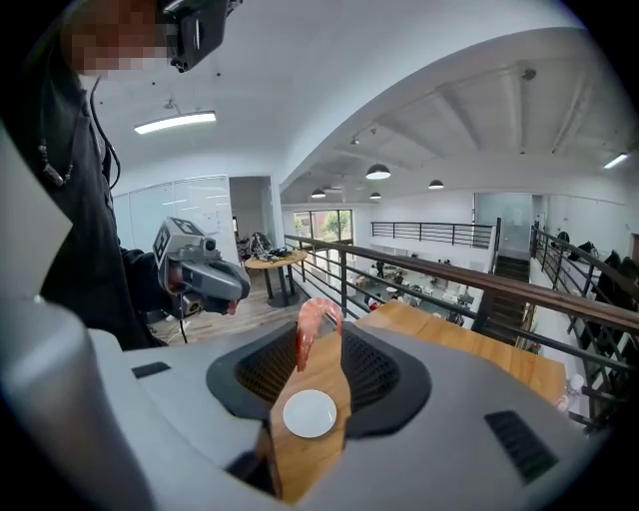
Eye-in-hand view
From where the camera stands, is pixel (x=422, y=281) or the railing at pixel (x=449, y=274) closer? The railing at pixel (x=449, y=274).
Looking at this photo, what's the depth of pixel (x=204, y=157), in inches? 84.1 in.
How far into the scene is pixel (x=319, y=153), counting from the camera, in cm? 161.4 cm.
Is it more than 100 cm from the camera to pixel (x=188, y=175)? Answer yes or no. Yes.
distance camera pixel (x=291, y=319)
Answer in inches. 71.4 in.
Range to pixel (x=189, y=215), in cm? 223.3 cm.
